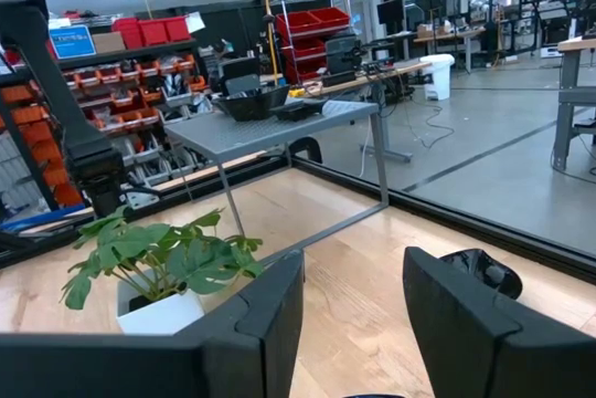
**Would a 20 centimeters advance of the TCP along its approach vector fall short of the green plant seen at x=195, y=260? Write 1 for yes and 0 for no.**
0

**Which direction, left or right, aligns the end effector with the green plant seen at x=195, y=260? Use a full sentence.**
With the gripper as reference, the green plant seen at x=195, y=260 sits to the left.

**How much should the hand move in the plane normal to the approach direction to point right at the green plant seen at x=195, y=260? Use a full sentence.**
It's 11.2 centimeters left and 9.7 centimeters down in the gripper's frame.

